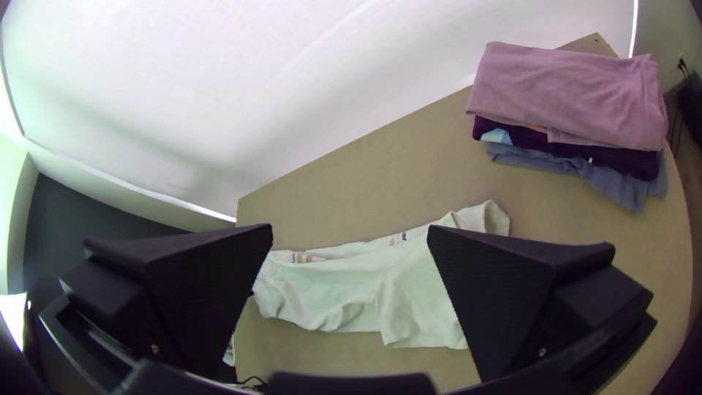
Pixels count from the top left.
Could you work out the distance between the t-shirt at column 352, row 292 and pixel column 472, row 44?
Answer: They're about 53.0 cm apart.
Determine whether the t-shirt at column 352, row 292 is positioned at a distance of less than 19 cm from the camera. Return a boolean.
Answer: False
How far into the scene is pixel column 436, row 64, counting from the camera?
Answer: 44.9 cm.
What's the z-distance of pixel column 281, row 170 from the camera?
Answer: 80.6 cm or so.
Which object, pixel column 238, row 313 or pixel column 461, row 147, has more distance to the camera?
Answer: Pixel column 461, row 147 is further.
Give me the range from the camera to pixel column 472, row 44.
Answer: Depth: 40.0 cm.
